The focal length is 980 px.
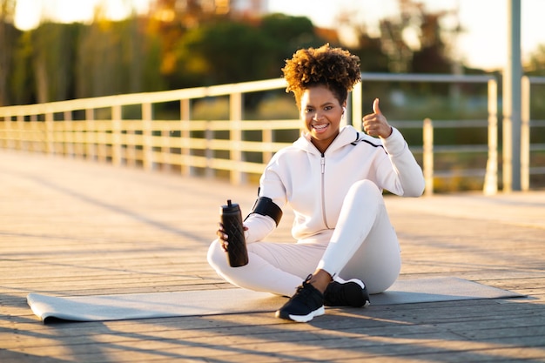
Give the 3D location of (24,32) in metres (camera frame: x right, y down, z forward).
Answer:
(-7.87, -4.73, 31.03)

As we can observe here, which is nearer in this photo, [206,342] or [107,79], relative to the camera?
[206,342]

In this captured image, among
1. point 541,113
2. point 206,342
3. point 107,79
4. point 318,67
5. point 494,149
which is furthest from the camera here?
point 107,79

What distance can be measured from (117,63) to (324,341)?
88.4 ft

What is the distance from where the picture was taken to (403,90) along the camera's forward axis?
31.8 meters

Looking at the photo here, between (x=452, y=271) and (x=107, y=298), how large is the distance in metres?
1.22

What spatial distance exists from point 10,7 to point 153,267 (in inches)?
1157

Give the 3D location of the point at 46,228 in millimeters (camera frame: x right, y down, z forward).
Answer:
(-1135, 236, 4906)

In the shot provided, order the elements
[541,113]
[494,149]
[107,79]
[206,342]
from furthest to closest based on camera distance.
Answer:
[107,79], [541,113], [494,149], [206,342]

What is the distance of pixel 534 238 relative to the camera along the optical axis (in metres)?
4.23

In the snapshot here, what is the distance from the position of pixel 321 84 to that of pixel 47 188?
18.0ft

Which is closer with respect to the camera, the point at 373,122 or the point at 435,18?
the point at 373,122

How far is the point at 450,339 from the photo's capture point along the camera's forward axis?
2.22 metres

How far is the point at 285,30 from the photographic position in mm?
42469

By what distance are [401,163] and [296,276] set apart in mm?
453

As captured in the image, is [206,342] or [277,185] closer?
[206,342]

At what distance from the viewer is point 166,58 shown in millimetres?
41062

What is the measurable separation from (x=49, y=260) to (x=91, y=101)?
29.6 ft

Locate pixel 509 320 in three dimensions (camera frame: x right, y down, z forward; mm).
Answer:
(591, 347, 2432)

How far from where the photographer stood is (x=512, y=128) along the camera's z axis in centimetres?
702

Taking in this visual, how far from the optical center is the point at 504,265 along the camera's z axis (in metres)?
3.48

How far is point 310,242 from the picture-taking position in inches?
110

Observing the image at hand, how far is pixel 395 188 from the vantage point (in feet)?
8.79
